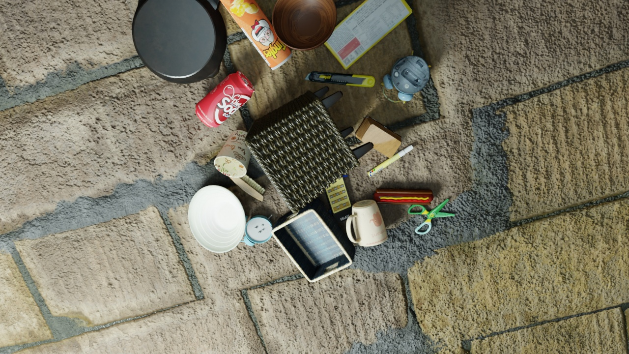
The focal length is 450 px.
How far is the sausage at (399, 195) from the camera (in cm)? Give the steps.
Edge pixels: (373, 195), (433, 197)
Actual span across the line of sight ≈ 15.7 cm
Span in the image = √((433 − 373)² + (197 − 195)²) = 60 px
Depth = focal length × actual span ÷ span in the image = 450 × 15.7 ÷ 60 = 117.8 cm
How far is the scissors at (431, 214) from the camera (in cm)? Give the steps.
Edge pixels: (408, 213), (448, 198)
Actual span across the line of sight ≈ 11.5 cm
Span in the image = √((448 − 408)² + (213 − 198)²) = 43 px
Depth = focal length × actual span ÷ span in the image = 450 × 11.5 ÷ 43 = 120.3 cm
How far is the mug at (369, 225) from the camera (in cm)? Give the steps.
Edge pixels: (366, 199), (366, 246)
Actual span across the line of sight ≈ 12.2 cm
Span in the image = 246 − 199 = 47 px
Depth = focal length × actual span ÷ span in the image = 450 × 12.2 ÷ 47 = 116.8 cm
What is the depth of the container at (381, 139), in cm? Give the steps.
Edge pixels: (359, 125), (397, 149)
Actual span across the line of sight ≈ 11.2 cm
Span in the image = √((397 − 359)² + (149 − 125)²) = 45 px
Depth = focal length × actual span ÷ span in the image = 450 × 11.2 ÷ 45 = 112.0 cm
